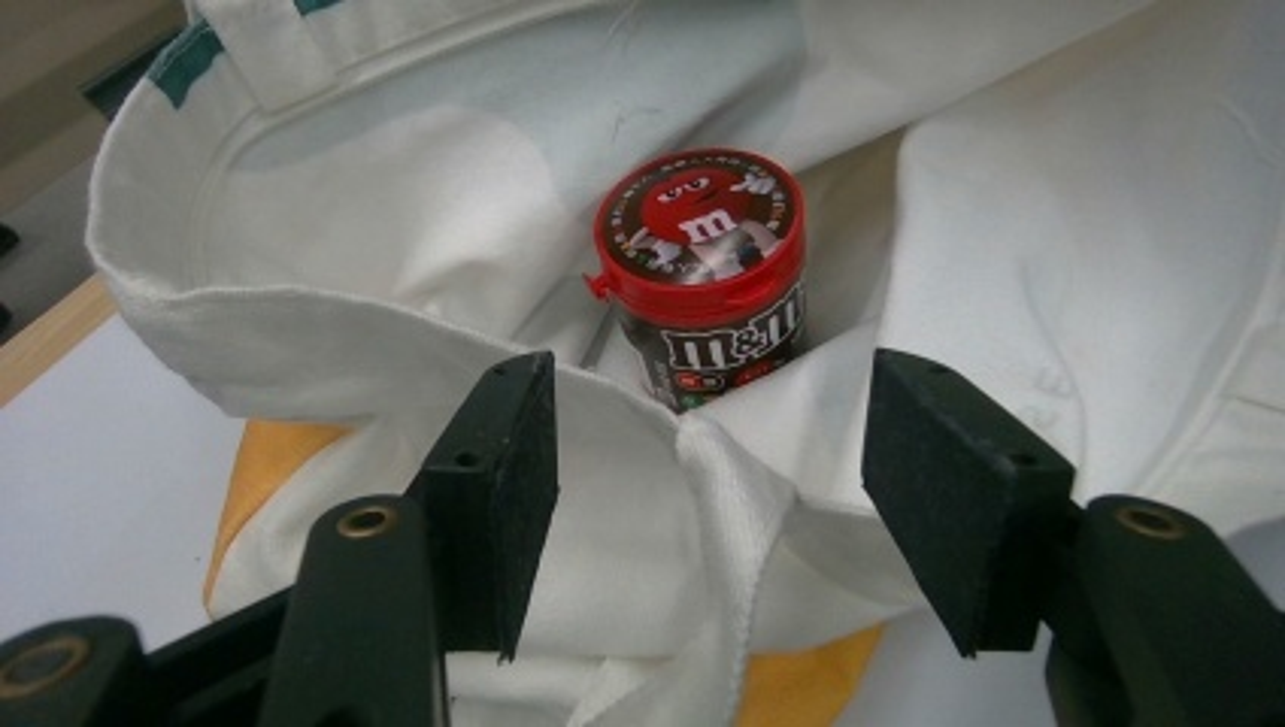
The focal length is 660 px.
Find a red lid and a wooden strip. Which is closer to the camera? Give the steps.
Red lid: at (698, 225), depth ≈ 19.2 cm
Wooden strip: at (59, 328), depth ≈ 39.0 cm
Compare the depths: 19.2 < 39.0
Answer: red lid
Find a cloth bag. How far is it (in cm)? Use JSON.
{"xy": [368, 149], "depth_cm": 21.6}
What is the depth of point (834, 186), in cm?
29.5
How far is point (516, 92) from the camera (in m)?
0.220
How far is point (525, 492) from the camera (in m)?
0.082
